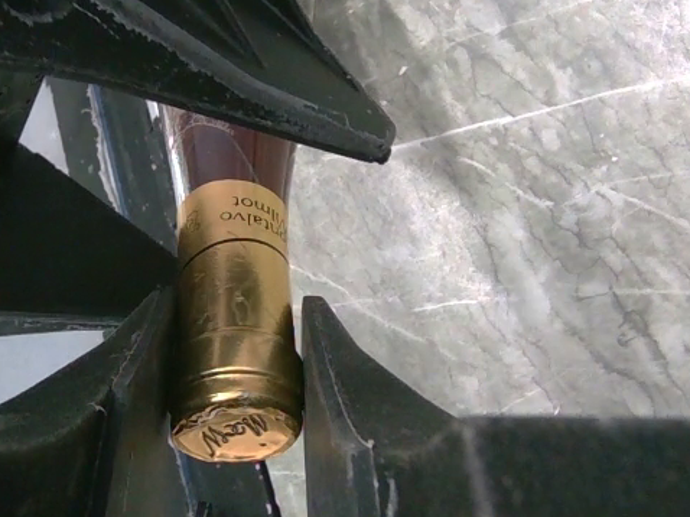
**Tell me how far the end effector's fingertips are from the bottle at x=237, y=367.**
I'd put it at 29 mm.

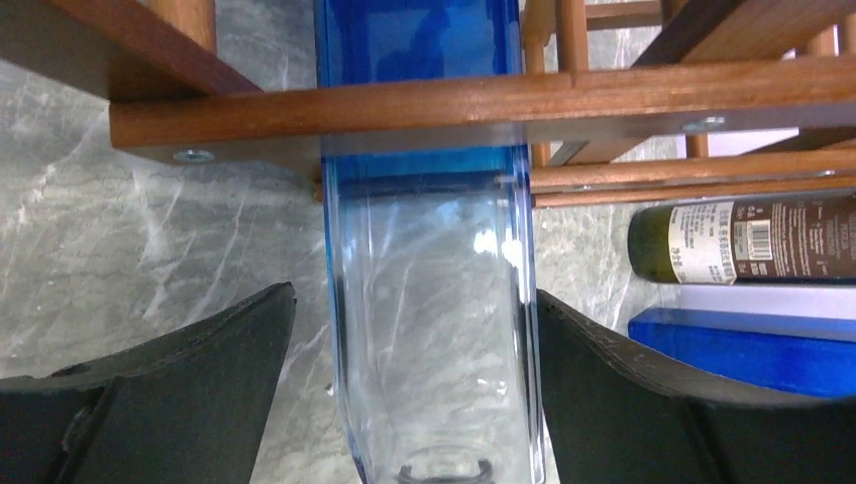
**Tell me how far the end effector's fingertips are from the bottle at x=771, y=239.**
I'd put it at 311 mm.

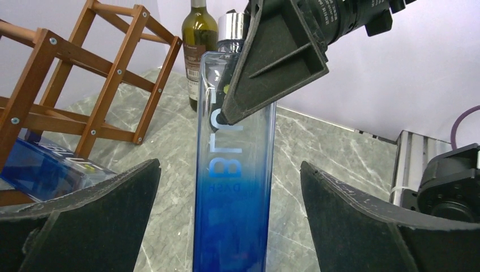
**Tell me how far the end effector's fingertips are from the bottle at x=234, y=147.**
I'd put it at 42 mm.

